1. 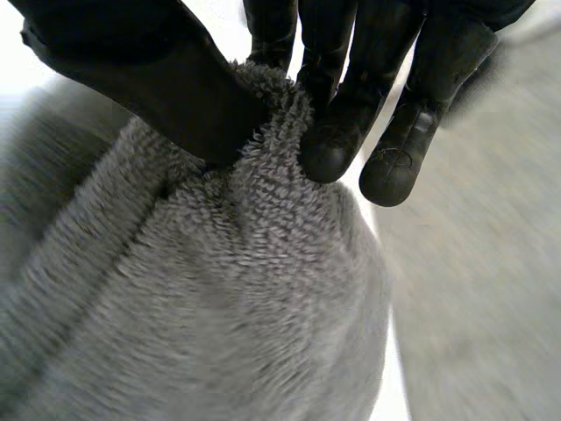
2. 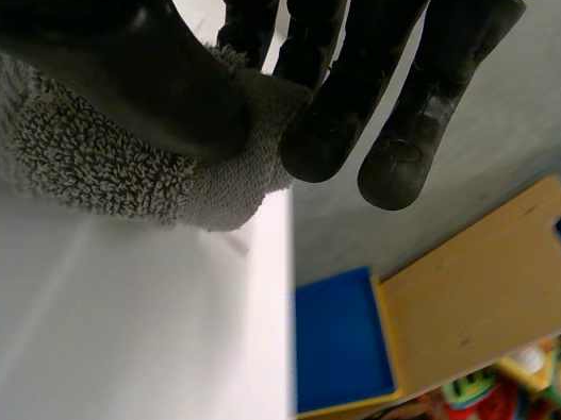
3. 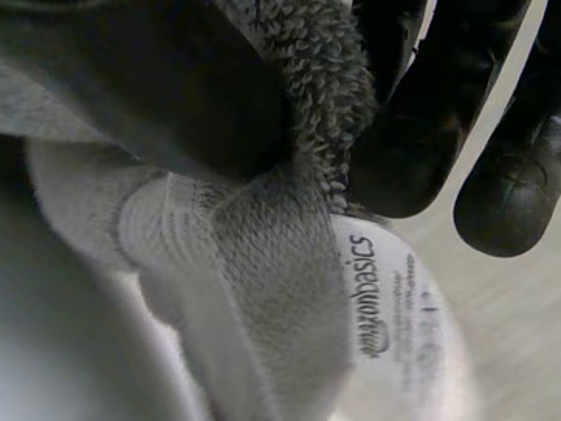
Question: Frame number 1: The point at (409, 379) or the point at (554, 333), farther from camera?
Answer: The point at (409, 379)

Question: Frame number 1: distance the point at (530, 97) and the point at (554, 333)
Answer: 17.8 inches

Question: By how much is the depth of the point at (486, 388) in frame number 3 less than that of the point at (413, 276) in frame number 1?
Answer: 4.1 inches

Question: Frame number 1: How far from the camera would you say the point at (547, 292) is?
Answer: 21.3 inches

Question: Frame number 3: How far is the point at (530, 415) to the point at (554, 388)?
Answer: 1.4 inches

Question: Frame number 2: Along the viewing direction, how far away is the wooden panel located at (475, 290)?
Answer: 32.8 inches

